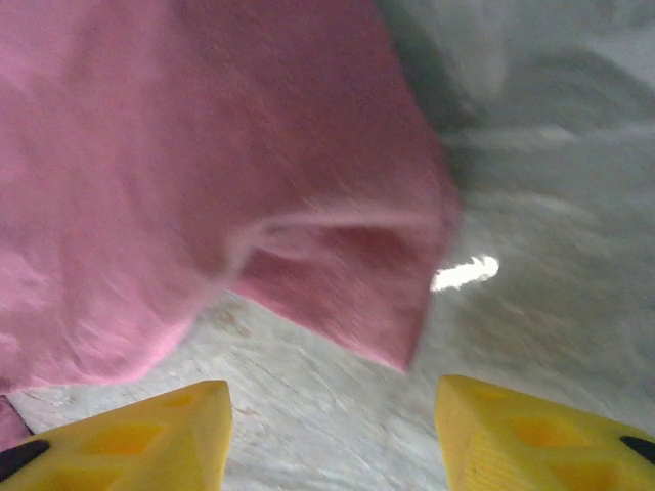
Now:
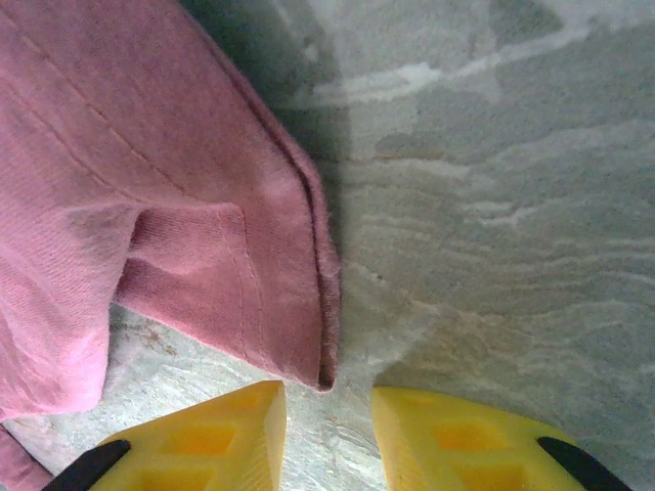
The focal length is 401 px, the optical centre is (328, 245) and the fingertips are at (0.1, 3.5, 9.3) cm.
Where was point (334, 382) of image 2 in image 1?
[413, 366]
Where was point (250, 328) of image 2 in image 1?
[349, 318]
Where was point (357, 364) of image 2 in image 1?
[434, 352]
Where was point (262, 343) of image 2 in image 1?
[358, 330]
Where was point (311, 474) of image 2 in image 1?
[358, 452]
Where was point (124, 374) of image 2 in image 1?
[181, 353]
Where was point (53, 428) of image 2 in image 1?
[72, 402]
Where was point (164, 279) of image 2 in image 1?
[270, 265]
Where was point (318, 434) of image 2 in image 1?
[378, 414]
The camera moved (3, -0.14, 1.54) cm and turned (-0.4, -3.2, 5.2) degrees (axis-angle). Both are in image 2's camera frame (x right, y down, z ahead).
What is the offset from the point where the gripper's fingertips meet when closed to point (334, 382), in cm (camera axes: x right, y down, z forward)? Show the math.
Same point in image 1: (413, 366)
Lens distortion: small
Corrected for the turn = (413, 366) rotated by (0.4, 3.2, -5.2) degrees = (447, 355)
Disparity in x = 447 - 334 = 113 px
Pixels from centre = 447 - 328 = 119 px
Depth = (focal length × move right - pixels from centre × move ahead) / disparity = (401 × 3 - 119 × 1.54) / 113 = (1203 - 183.26) / 113 = 1019.74 / 113 = 9.0 cm
Right of the camera = (x - centre x) × depth / focal length = (334 - 328) × 9.0 / 401 = 0.1 cm
Down from the camera = (y - centre y) × depth / focal length = (382 - 245) × 9.0 / 401 = 3.1 cm
Offset = (right, down, depth) - fingertips = (0.1, 3.1, 9.0) - (0.1, 3.5, 9.3) = (0.0, -0.4, -0.3) cm
Is that point where the fingertips would close? yes
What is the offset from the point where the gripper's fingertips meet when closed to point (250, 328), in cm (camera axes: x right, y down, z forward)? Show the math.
Same point in image 1: (349, 318)
Lens distortion: small
Corrected for the turn = (349, 318) rotated by (0.4, 3.2, -5.2) degrees = (378, 312)
Disparity in x = 378 - 250 = 128 px
Pixels from centre = 378 - 328 = 50 px
Depth = (focal length × move right - pixels from centre × move ahead) / disparity = (401 × 3 - 50 × 1.54) / 128 = (1203 - 77) / 128 = 1126 / 128 = 8.8 cm
Right of the camera = (x - centre x) × depth / focal length = (250 - 328) × 8.8 / 401 = -1.7 cm
Down from the camera = (y - centre y) × depth / focal length = (328 - 245) × 8.8 / 401 = 1.8 cm
Offset = (right, down, depth) - fingertips = (-1.7, 1.8, 8.8) - (0.1, 3.5, 9.3) = (-1.8, -1.7, -0.5) cm
Is that point where the fingertips would close? no
